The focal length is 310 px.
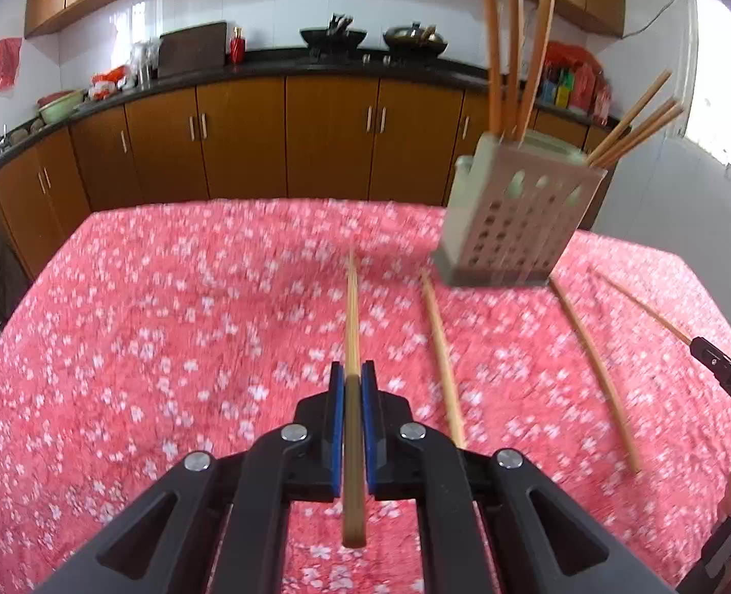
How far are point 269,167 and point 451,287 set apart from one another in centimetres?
121.2

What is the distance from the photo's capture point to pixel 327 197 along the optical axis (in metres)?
1.39

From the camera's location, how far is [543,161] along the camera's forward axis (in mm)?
191

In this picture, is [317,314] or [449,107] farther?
[449,107]

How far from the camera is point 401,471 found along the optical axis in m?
0.07

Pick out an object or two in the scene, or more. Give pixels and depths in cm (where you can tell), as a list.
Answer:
- bamboo chopstick [352,313]
- beige perforated utensil holder [512,222]: 23.5 cm
- table [149,345]: 19.8 cm

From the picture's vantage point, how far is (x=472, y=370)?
0.22 meters

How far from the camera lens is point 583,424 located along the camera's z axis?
7.23 inches

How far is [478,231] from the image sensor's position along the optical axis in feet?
0.79

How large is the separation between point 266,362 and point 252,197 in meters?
1.31

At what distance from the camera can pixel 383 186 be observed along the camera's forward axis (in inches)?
54.57

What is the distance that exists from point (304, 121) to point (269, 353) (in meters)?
1.19

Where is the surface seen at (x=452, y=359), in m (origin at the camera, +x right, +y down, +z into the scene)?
(0.065, 0.046, 0.223)

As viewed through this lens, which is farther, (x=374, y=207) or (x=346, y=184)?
(x=346, y=184)

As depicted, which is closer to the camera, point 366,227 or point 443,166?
point 366,227

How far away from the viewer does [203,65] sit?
1171 mm

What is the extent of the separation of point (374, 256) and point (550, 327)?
0.599 feet

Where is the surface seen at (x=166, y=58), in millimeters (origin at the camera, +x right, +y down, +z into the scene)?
(-1079, -1315, 1077)
